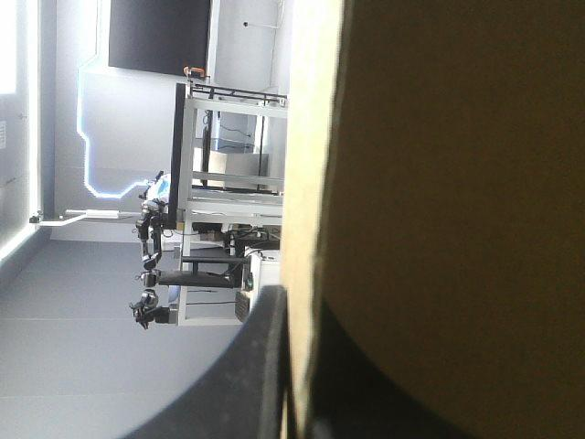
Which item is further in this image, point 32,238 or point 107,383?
point 32,238

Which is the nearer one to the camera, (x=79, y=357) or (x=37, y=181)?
(x=79, y=357)

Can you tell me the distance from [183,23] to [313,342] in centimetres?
489.1

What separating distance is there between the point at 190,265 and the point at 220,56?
274.7cm

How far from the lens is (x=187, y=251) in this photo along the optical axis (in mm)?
2693

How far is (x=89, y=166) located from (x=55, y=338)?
6.585 feet

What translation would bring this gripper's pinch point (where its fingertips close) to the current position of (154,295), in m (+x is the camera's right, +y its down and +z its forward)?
(-0.781, 0.541, 2.505)

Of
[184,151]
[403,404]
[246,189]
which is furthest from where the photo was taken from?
[246,189]

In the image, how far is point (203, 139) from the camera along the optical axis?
459.1 cm

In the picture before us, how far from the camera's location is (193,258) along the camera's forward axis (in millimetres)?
2617

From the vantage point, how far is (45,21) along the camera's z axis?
4.28 m

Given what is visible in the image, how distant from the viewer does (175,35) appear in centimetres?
453.8

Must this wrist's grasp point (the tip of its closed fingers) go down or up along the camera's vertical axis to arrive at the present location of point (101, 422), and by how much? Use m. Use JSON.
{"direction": "down", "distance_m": 1.277}

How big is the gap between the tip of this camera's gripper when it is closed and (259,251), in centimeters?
246.8

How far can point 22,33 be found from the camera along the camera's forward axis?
413.8cm

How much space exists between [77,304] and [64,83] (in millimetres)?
2215

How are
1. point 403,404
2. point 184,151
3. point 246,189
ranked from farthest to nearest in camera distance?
point 246,189 → point 184,151 → point 403,404

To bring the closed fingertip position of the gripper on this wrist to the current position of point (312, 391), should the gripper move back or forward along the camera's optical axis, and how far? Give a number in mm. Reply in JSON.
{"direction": "back", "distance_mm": 49}

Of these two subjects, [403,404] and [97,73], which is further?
[97,73]

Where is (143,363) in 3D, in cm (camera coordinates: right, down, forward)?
(-101.5, 116.2, 317.4)

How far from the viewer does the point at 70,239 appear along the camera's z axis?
4.82 m

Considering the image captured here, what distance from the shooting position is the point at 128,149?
474.9 cm

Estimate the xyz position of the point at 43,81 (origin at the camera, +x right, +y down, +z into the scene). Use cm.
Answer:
(-234.6, -110.3, 436.8)

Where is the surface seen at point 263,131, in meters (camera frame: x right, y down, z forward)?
(-0.274, -0.717, 4.914)

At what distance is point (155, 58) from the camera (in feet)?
14.96

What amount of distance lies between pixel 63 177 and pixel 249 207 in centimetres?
299.2

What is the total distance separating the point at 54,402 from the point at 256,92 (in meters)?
3.12
